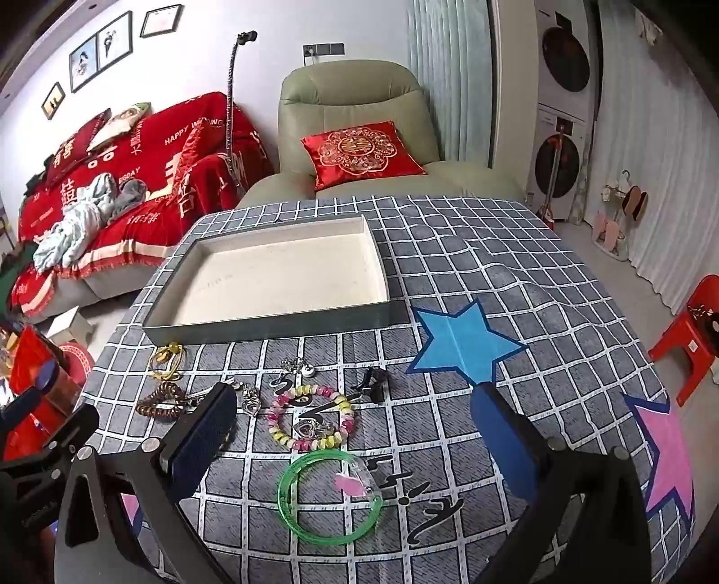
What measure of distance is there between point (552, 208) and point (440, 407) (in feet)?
6.899

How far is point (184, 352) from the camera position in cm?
27.2

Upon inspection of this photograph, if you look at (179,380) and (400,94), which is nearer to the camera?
(179,380)

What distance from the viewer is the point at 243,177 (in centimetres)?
113.0

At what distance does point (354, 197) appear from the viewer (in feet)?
1.817

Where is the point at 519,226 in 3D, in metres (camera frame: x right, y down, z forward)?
(0.323, -0.155, 0.446)

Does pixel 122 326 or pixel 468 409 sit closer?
pixel 468 409

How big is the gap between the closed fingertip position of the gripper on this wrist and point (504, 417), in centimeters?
7.2

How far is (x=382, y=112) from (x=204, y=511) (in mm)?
1456

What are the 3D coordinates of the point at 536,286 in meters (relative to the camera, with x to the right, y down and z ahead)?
(0.241, -0.026, 0.304)

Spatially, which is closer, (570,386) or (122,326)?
(570,386)

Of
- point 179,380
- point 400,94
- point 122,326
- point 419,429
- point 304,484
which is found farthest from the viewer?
point 400,94

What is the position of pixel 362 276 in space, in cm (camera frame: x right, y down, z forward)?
(1.4, -3.8, 34.8)

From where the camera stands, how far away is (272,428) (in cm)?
20.4

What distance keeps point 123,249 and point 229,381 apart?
113.2cm

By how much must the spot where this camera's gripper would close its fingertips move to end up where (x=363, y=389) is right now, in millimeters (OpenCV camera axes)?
(9, 33, 99)

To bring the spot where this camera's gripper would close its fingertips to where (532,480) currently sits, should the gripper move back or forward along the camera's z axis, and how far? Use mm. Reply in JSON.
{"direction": "back", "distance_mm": 76}

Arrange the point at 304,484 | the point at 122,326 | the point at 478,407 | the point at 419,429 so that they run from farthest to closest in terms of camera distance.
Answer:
the point at 122,326, the point at 419,429, the point at 304,484, the point at 478,407

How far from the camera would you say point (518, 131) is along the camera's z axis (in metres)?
0.948

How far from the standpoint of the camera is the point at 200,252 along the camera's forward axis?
0.416m

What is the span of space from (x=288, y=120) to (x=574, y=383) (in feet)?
4.623

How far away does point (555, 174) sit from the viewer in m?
1.122

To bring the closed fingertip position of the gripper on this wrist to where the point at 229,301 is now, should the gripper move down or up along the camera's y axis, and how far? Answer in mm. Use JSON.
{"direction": "up", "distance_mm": 44}

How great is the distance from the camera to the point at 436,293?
321 millimetres

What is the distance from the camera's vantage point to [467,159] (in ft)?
3.566

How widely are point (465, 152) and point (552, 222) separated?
30.72 inches

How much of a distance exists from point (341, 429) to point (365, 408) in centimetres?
3.0
